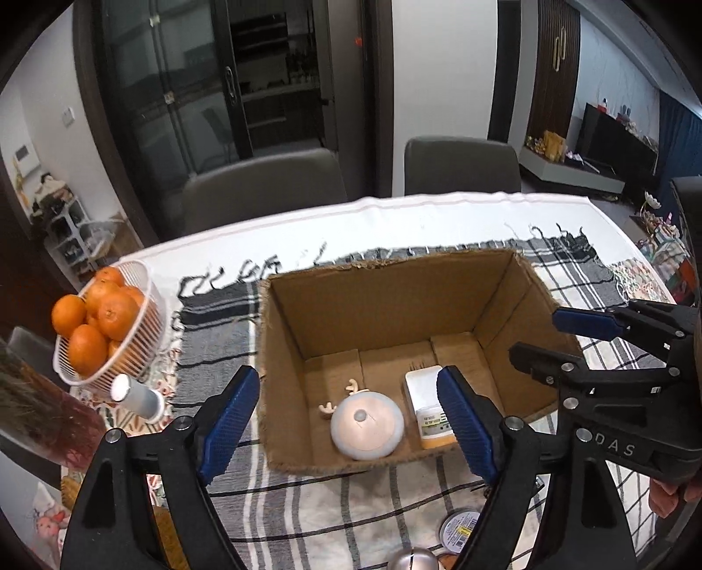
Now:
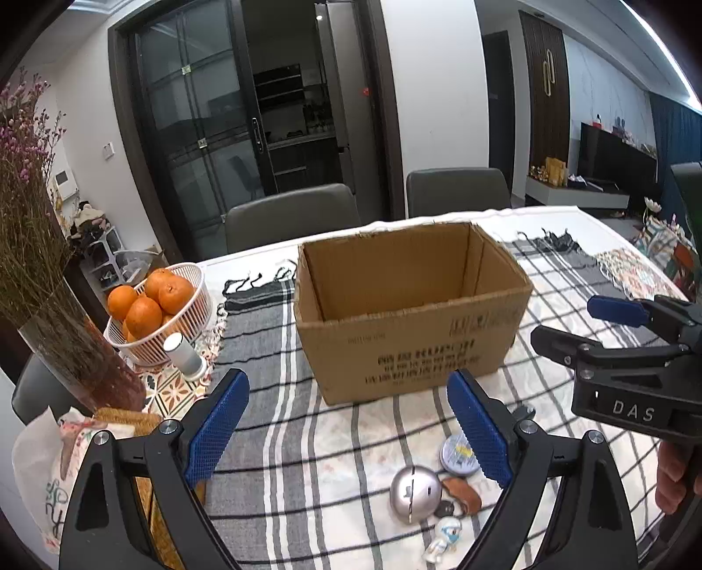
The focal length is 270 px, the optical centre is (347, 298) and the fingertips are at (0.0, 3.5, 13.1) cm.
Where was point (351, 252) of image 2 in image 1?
[339, 284]
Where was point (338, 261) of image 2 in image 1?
[320, 296]
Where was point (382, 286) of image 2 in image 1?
[380, 321]
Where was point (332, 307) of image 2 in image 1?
[311, 347]
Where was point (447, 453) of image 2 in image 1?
[448, 536]
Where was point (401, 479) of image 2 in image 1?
[399, 560]
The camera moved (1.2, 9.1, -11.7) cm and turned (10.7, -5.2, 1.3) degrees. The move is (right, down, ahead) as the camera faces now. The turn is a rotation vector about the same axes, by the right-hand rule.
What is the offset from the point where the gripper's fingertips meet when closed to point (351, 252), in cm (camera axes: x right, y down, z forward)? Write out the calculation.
Same point in image 1: (339, 284)
Lens distortion: small
With the camera's turn undone = (339, 284) rotated by (-10.7, 5.2, -1.3) degrees = (364, 335)
Disparity in y = 335 − 252 = 83 px
Pixels from centre = 335 − 298 = 37 px
Depth = (focal length × move down − pixels from centre × move ahead) ÷ disparity = (270 × 9.1 − 37 × (-11.7)) ÷ 83 = (2457 − (-432.9)) ÷ 83 = 2889.9 ÷ 83 = 34.8 cm
Right of the camera = (x − centre x) × depth ÷ focal length = (351 − 347) × 34.8 ÷ 270 = 0.5 cm
Down from the camera = (y − centre y) × depth ÷ focal length = (252 − 298) × 34.8 ÷ 270 = -5.9 cm
From the fingertips = (right, down, depth) − fingertips = (0.5, -5.9, 34.8) − (0.0, 3.5, 13.1) = (0.5, -9.4, 21.7) cm
Between the fingers? no
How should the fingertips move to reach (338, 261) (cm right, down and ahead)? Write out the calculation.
Same point in image 1: (320, 296)
Lens distortion: small
With the camera's turn undone = (320, 296) rotated by (-10.7, 5.2, -1.3) degrees = (345, 347)
Disparity in y = 347 − 261 = 86 px
Pixels from centre = 347 − 298 = 49 px
Depth = (focal length × move down − pixels from centre × move ahead) ÷ disparity = (270 × 9.1 − 49 × (-11.7)) ÷ 86 = (2457 − (-573.3)) ÷ 86 = 3030.3 ÷ 86 = 35.2 cm
Right of the camera = (x − centre x) × depth ÷ focal length = (338 − 347) × 35.2 ÷ 270 = -1.2 cm
Down from the camera = (y − centre y) × depth ÷ focal length = (261 − 298) × 35.2 ÷ 270 = -4.8 cm
From the fingertips = (right, down, depth) − fingertips = (-1.2, -4.8, 35.2) − (0.0, 3.5, 13.1) = (-1.2, -8.3, 22.1) cm
Between the fingers? no
